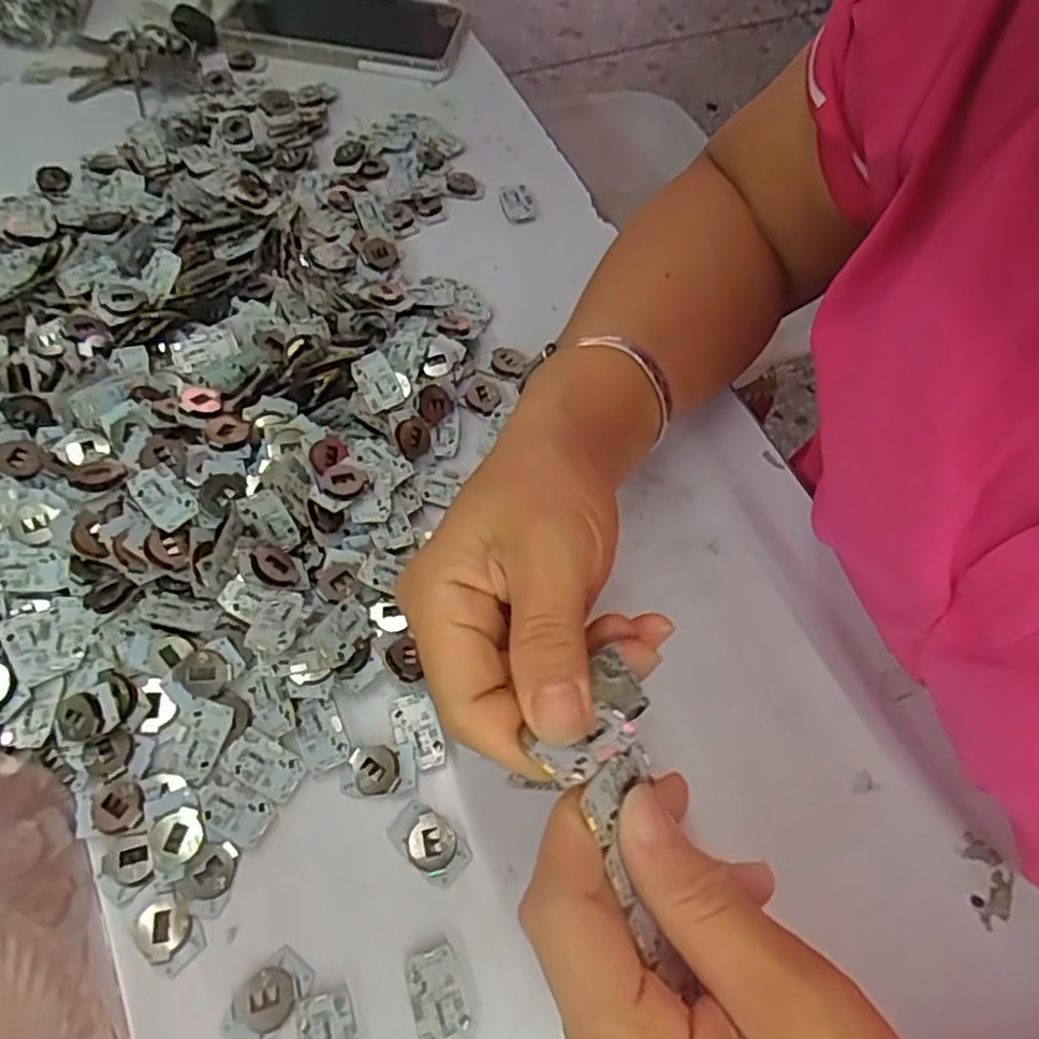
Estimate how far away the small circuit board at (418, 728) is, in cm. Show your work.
Endpoints: (404, 695), (430, 771)
Physical span ≈ 3.2 cm
Apparent span = √((430 - 404)² + (771 - 695)²) = 80 px
Focal length ≈ 720 px
Depth = focal length × physical span / apparent span = 720 × 3.2 / 80 = 28.8 cm
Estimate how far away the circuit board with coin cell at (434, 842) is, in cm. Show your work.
Endpoints: (398, 814), (461, 871)
Physical span ≈ 3.1 cm
Apparent span = √((461 - 398)² + (871 - 814)²) = 85 px
Depth = focal length × physical span / apparent span = 720 × 3.1 / 85 = 26.3 cm
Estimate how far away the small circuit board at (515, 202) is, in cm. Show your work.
Endpoints: (518, 184), (518, 224)
Physical span ≈ 2.5 cm
Apparent span = 224 - 184 = 40 px
Depth = focal length × physical span / apparent span = 720 × 2.5 / 40 = 45.0 cm
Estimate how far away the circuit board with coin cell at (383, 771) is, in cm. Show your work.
Endpoints: (341, 779), (417, 778)
Physical span ≈ 2.9 cm
Apparent span = √((417 - 341)² + (779 - 778)²) = 76 px
Depth = focal length × physical span / apparent span = 720 × 2.9 / 76 = 27.5 cm
